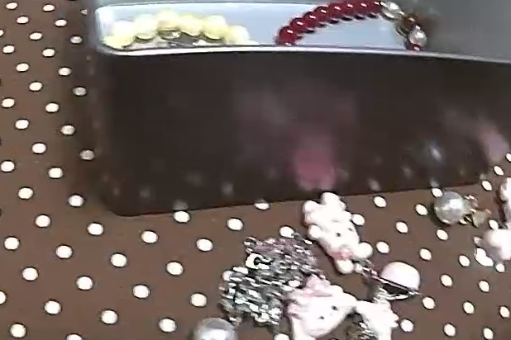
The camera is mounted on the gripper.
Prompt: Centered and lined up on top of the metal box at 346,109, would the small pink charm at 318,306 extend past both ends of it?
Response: No.

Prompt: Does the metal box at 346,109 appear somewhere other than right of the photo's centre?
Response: No.

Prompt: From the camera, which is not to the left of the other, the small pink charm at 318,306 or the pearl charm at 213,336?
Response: The small pink charm.

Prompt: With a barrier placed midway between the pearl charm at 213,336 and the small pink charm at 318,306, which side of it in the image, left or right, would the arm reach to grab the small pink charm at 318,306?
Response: Right.

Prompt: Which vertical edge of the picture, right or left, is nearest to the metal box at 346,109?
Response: Right.

